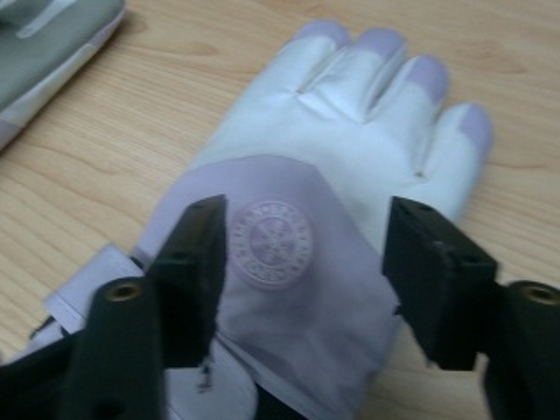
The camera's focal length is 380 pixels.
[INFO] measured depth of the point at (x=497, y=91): 21.1 centimetres.
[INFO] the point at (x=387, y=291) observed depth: 12.1 centimetres.
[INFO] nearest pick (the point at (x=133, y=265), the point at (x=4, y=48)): The point at (x=133, y=265).
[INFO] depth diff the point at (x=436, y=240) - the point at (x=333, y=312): -4.1 centimetres.
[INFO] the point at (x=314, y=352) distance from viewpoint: 11.2 centimetres.
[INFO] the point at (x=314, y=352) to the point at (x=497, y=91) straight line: 18.2 centimetres.
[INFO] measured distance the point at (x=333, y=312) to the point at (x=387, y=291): 1.9 centimetres.
